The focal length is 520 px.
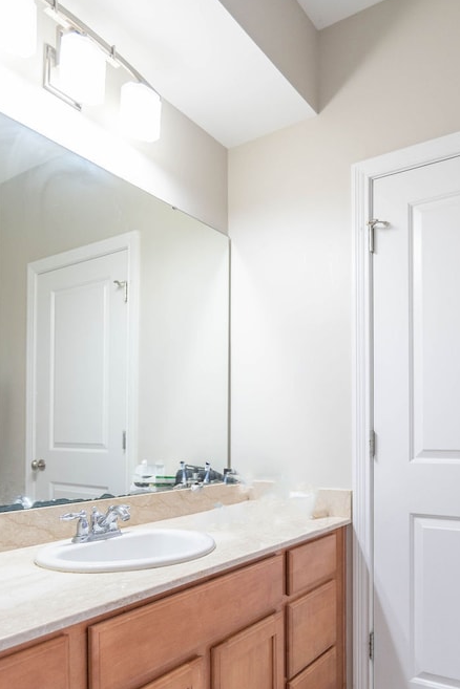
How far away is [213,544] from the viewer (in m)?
1.36

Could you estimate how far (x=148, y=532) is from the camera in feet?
4.92

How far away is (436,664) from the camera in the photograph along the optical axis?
162 cm

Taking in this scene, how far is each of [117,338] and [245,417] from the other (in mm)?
689

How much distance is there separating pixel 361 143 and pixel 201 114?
0.65 m

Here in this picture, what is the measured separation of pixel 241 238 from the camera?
2332 millimetres

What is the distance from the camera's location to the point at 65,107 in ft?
5.41

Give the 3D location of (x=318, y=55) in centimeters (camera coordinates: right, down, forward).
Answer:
(36, -115, 222)

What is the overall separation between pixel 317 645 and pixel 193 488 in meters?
0.70

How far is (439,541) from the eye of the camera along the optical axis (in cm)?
168

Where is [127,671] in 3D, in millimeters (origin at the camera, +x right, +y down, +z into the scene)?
(-200, 638, 952)

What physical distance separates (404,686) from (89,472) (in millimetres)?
1308

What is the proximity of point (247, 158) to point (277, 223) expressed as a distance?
0.36 m

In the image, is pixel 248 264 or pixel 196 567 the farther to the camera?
pixel 248 264

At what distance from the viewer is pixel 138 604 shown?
100 centimetres

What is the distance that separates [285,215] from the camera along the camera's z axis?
220 cm

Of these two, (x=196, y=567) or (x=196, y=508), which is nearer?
(x=196, y=567)

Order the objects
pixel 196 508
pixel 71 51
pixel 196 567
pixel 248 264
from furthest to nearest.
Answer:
pixel 248 264, pixel 196 508, pixel 71 51, pixel 196 567

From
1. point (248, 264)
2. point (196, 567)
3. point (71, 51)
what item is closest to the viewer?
point (196, 567)

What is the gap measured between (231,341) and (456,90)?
4.00 ft

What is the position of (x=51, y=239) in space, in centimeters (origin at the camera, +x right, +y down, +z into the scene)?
(-51, -30, 157)

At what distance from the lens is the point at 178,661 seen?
1077 millimetres

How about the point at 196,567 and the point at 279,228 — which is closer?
the point at 196,567
